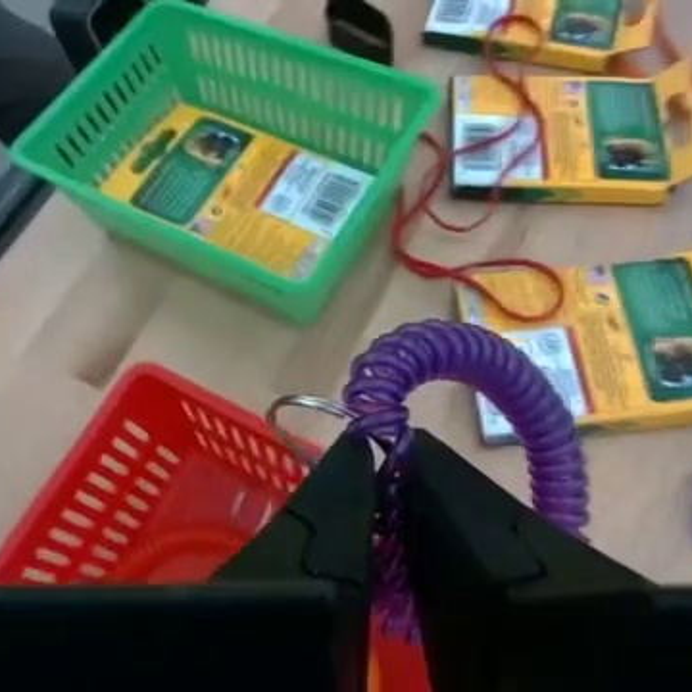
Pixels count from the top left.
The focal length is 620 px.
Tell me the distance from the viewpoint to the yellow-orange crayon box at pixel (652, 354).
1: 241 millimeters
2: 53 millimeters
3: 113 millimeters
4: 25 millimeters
1
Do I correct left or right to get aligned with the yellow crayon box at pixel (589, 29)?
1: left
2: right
2
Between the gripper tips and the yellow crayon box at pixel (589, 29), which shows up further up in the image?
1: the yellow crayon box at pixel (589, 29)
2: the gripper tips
1
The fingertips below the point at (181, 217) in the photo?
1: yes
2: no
1
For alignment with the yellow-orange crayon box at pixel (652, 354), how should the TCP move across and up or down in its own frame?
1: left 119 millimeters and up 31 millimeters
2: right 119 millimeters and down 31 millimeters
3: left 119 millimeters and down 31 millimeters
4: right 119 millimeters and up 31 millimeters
2
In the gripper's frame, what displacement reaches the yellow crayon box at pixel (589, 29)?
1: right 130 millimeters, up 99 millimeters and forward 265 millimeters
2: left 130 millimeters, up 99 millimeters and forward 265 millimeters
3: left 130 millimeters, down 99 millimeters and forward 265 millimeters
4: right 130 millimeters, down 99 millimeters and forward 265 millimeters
1
